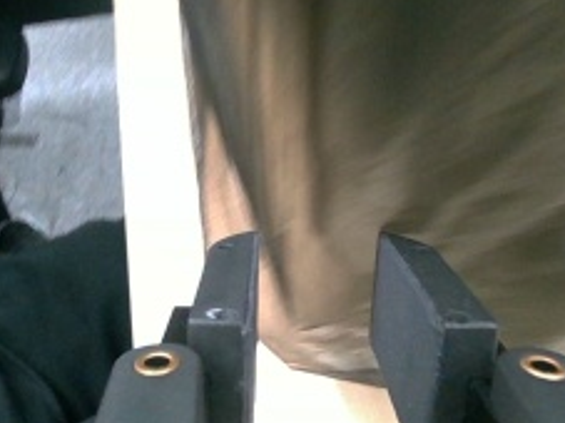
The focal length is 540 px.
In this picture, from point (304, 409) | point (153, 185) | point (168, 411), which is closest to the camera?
point (168, 411)

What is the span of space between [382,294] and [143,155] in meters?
0.214

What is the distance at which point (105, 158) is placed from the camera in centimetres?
125.7

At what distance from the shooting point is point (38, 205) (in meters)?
1.196

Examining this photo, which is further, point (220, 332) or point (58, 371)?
point (58, 371)

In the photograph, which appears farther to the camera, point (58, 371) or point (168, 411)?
point (58, 371)

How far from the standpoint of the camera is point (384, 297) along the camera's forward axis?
97 millimetres

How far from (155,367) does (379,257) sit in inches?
2.03

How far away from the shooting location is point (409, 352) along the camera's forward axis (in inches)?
3.29

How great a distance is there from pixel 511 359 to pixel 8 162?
1404 mm

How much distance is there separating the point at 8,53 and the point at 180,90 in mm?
150

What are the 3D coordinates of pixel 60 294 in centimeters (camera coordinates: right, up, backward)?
(-14.4, -5.4, -34.4)

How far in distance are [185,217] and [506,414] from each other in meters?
0.210

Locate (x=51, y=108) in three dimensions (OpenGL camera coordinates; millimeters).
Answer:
(-598, 266, -1384)

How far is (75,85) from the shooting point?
4.677 ft

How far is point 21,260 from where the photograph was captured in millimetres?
363

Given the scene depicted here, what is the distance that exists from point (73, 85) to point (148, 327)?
1353 millimetres

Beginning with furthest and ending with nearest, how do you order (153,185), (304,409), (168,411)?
(153,185)
(304,409)
(168,411)

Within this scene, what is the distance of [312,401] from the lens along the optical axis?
0.201m

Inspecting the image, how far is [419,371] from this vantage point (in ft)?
0.261

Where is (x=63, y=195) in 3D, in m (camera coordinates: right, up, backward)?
(-0.494, 0.036, -1.204)

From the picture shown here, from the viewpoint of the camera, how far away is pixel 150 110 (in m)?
0.309
